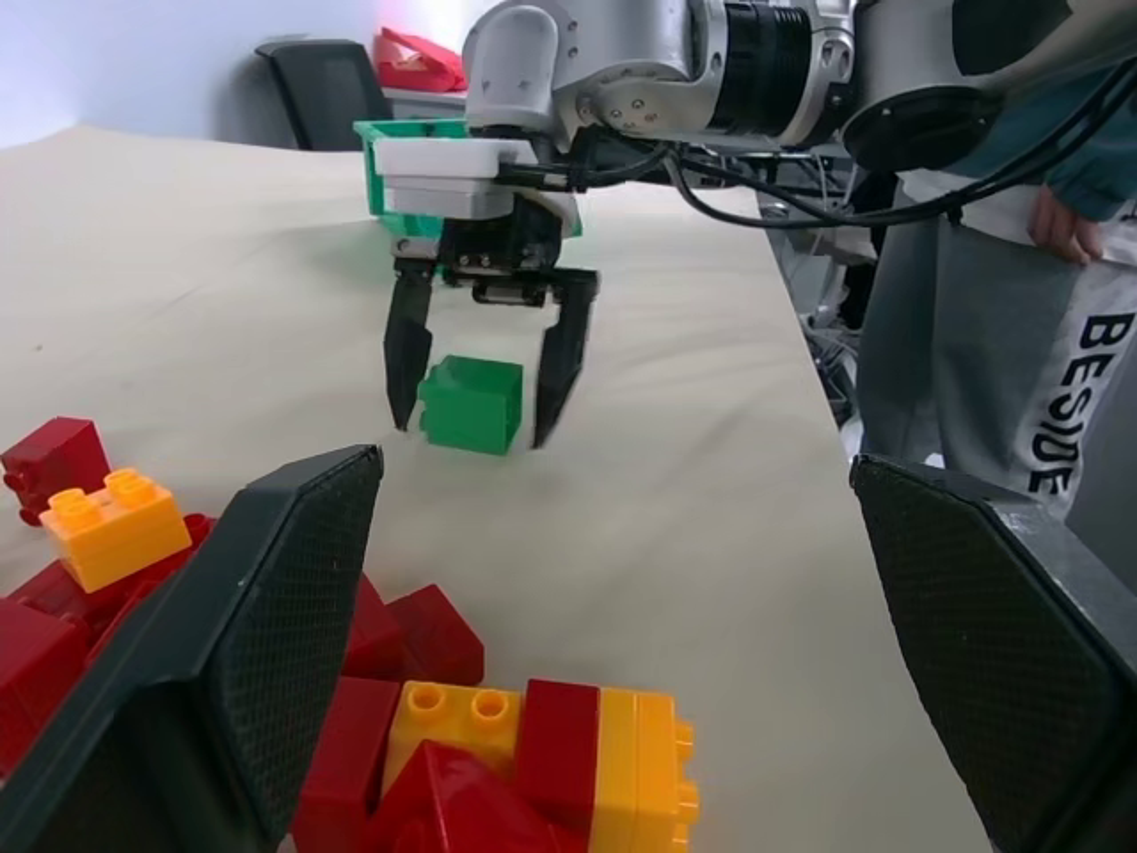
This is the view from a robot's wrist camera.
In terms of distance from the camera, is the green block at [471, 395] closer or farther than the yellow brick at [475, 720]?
farther
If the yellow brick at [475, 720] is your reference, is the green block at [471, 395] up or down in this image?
up
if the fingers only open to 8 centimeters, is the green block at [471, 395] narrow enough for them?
yes
